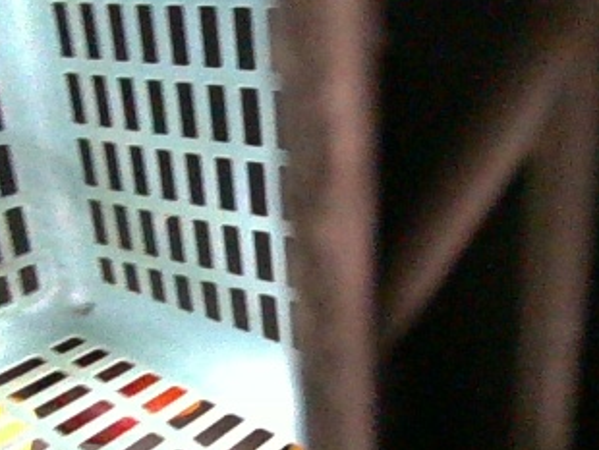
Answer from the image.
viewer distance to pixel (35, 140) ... 33.8 cm
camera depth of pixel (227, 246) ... 30.5 cm
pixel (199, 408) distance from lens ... 30.8 cm
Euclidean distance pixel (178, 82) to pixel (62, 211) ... 9.2 cm
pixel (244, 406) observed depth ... 30.5 cm
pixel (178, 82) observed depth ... 29.4 cm
